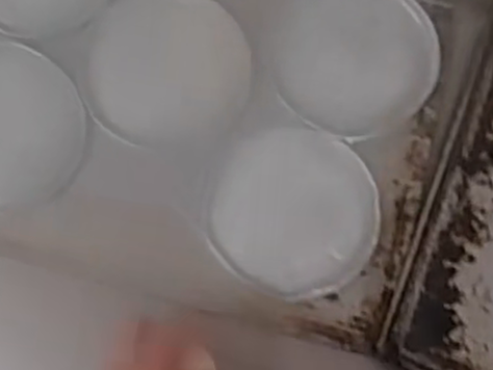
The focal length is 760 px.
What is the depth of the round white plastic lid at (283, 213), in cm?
64.4
